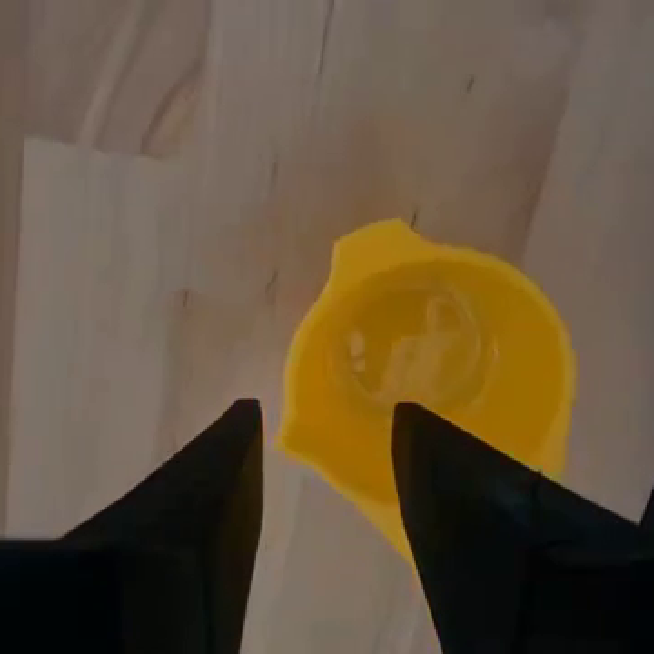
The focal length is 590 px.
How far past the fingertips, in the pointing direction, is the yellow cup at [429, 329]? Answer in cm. 4.2 cm
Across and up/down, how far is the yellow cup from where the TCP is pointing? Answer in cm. right 2.6 cm and up 0.6 cm
